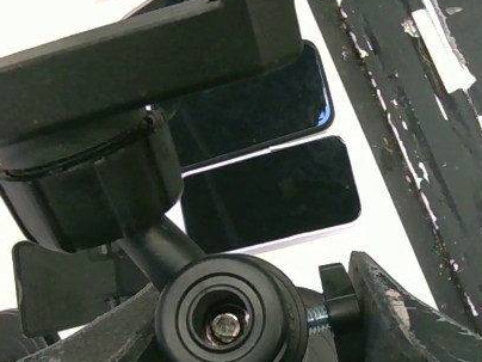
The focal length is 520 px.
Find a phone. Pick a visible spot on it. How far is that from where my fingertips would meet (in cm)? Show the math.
Where the fingertips would meet: at (275, 263), depth: about 14.9 cm
Phone: at (279, 196), depth: about 41.0 cm
Ahead = object depth - fingertip depth = 41.0 - 14.9 = 26.1 cm
Right of the fingertips: about 0.0 cm
Down from the fingertips: about -2.0 cm
Total distance = sqrt(ahead^2 + right^2 + down^2) = sqrt(26.1^2 + 0.0^2 + (-2.0)^2) = 26.2 cm
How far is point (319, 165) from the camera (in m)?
0.403
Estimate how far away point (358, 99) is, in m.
0.408
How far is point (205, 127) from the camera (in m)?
0.430
